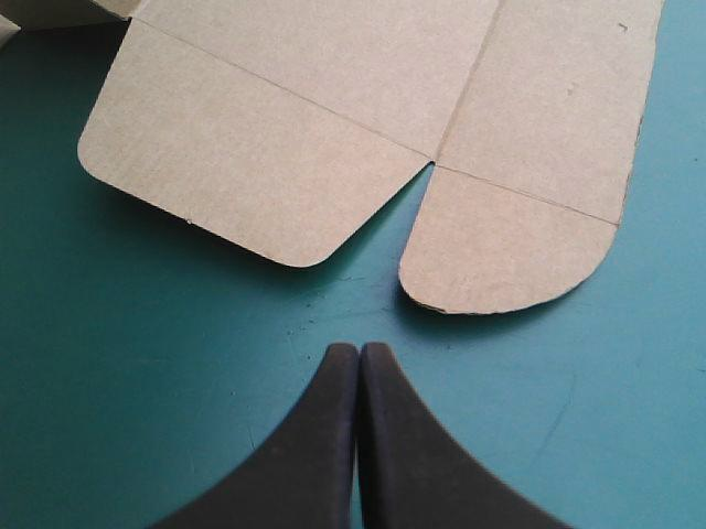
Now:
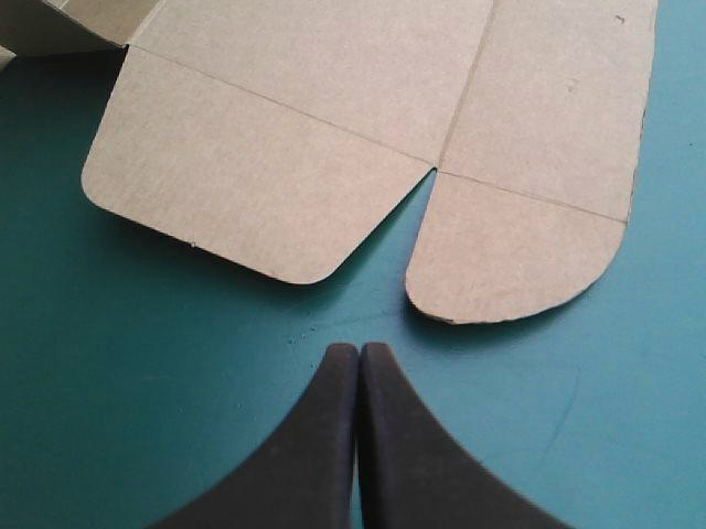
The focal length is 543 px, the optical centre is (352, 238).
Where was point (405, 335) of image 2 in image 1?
[399, 326]
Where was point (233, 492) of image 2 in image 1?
on the gripper
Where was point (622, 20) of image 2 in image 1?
[625, 28]
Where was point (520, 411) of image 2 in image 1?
[508, 403]
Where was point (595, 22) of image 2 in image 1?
[596, 27]
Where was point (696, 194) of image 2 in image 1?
[687, 200]
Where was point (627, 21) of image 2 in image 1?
[629, 29]
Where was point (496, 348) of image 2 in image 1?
[488, 342]
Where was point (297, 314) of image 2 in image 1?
[293, 301]
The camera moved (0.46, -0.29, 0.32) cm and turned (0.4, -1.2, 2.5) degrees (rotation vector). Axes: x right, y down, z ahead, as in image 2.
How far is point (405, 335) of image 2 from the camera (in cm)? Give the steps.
Match in image 1: (399, 326)
Lens distortion: small
Without the rotation = (399, 326) rotated by (-0.4, 1.2, -2.5) degrees = (414, 328)
Disparity in x = 414 − 405 = 9 px, too small to triangulate
Depth ≈ 24.9 cm
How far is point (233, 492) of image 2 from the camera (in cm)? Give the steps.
Match in image 1: it moves with the camera, so can't triangulate
Depth ≈ 6.6 cm
